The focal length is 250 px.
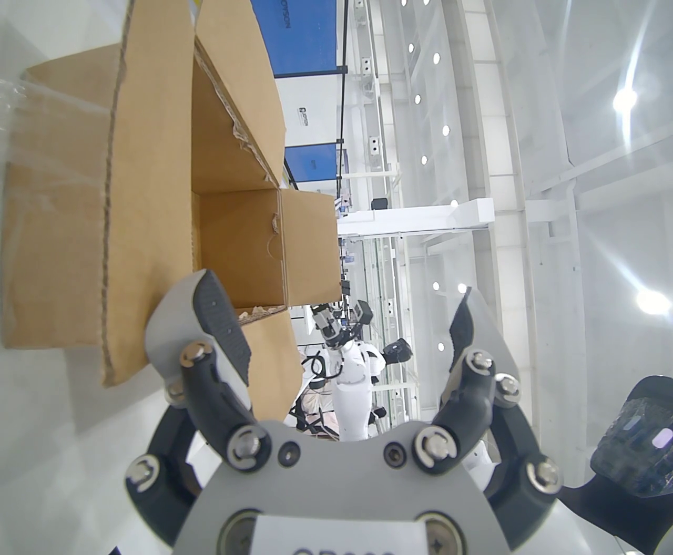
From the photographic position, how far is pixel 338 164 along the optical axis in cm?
412.3

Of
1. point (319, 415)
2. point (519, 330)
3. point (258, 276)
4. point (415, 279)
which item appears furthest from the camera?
point (415, 279)

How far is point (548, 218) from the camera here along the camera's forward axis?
4197 mm

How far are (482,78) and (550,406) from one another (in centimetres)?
625.2

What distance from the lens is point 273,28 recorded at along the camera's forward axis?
2.044m

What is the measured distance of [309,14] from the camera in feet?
6.302

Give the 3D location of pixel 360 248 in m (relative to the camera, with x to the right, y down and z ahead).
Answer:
(0.529, -0.819, 7.248)

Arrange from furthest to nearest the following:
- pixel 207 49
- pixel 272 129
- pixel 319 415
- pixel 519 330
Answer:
pixel 519 330 > pixel 319 415 > pixel 272 129 > pixel 207 49

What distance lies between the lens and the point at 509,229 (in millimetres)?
4602

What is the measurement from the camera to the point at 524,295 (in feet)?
15.225

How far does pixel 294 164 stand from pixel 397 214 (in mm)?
2330

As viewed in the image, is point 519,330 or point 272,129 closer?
point 272,129

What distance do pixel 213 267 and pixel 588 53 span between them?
5.363m

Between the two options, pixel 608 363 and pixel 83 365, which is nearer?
pixel 83 365

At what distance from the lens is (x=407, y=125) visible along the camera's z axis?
6.386 m

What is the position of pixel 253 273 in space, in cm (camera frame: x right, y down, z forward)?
(-16.4, -0.8, 45.9)

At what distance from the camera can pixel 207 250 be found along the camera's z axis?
1.517 feet

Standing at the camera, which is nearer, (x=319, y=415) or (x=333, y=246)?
(x=333, y=246)

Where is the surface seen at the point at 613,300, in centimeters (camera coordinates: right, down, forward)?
(379.8, 32.8, 324.9)

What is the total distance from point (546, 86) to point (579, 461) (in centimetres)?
616.3

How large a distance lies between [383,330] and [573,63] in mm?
6377

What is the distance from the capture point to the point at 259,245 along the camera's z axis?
1.515 ft

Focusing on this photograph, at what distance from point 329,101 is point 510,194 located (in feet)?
12.150
